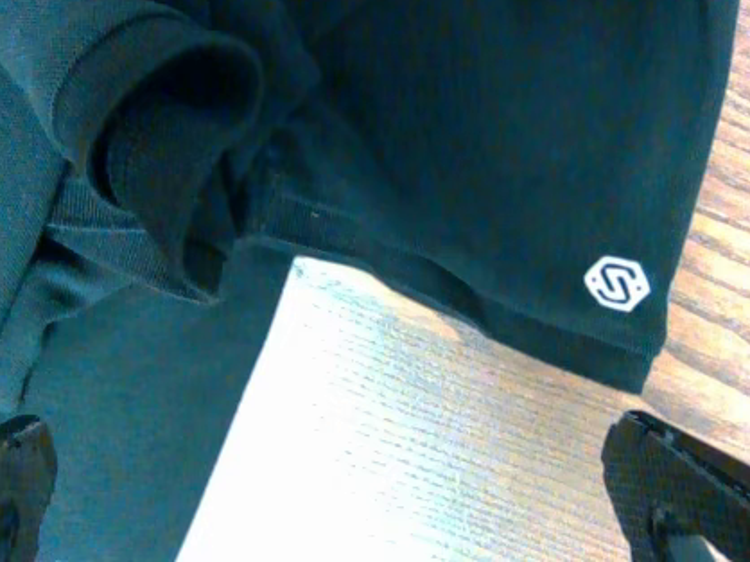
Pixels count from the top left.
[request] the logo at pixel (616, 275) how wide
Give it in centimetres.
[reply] 1.9 cm
